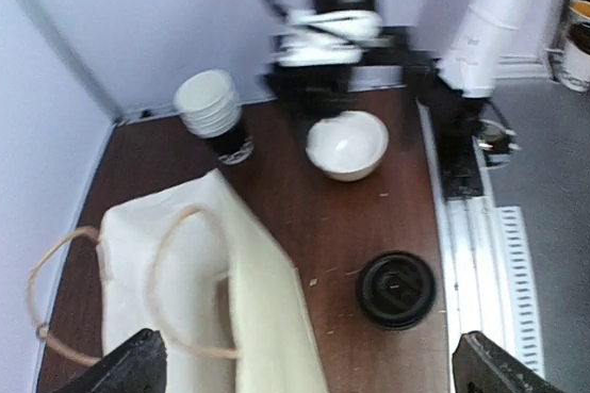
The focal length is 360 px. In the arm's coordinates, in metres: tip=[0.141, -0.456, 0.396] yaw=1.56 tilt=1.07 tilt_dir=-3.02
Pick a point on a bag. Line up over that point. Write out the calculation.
Bag: pixel (194, 271)
Going straight down, the gripper lands at: (377, 385)
Gap right in the image ≈ -0.197 m
Gap up in the image ≈ 0.125 m
Image right, in the arm's axes = (cos(yaw), sin(yaw)) = (cos(1.56), sin(1.56)) = (0.011, 1.000)
Image up, in the arm's axes = (-sin(yaw), cos(yaw)) = (-1.000, 0.011)
Move = gap right × image right + gap up × image up = -0.197 × (0.011, 1.000) + 0.125 × (-1.000, 0.011) = (-0.127, -0.196) m
New position = tip + move = (0.141, -0.456) + (-0.127, -0.196) = (0.014, -0.652) m
Distance to move = √((-0.127)² + (-0.196)²) = 0.234 m
Lined up before moving (within 0.02 m)? 0.234 ≥ 0.02, so no
